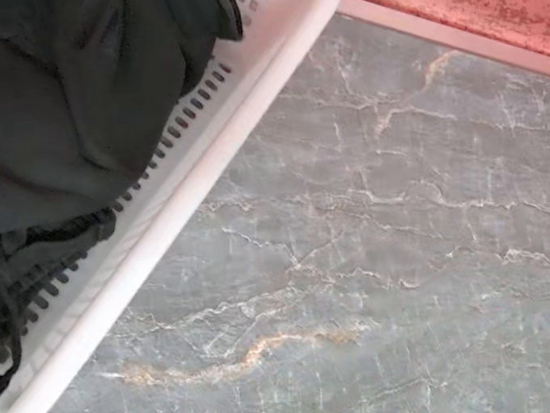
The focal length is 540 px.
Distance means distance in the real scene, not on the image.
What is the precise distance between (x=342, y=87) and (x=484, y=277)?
17.8cm

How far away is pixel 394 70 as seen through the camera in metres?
0.469

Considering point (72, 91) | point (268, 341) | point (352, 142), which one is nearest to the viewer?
point (72, 91)

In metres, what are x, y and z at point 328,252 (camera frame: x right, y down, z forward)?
(0.038, 0.032, 0.403)

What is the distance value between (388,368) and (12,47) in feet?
1.034

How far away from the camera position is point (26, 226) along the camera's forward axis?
28.2 cm

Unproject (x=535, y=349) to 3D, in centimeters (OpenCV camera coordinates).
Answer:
(19.5, 10.1, 42.2)

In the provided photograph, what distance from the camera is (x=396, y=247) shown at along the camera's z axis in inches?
16.49

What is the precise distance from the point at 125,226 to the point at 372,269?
7.17 inches

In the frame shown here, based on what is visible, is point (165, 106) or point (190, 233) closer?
point (165, 106)

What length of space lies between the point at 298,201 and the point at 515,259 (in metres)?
0.180

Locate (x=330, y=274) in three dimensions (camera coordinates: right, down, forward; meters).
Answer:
(0.039, 0.047, 0.399)

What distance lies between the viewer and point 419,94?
1.535 ft

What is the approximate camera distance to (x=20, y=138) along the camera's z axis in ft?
0.944

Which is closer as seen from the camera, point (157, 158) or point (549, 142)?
point (157, 158)

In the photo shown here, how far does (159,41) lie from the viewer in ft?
1.120

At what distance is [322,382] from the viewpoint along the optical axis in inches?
14.72

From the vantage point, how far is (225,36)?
15.34 inches

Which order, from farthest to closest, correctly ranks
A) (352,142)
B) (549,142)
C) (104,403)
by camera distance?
1. (549,142)
2. (352,142)
3. (104,403)

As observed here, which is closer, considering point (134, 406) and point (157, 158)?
point (134, 406)

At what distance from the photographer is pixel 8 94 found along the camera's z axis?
294mm

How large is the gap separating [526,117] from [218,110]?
273 millimetres

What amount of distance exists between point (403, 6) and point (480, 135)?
13.0 centimetres
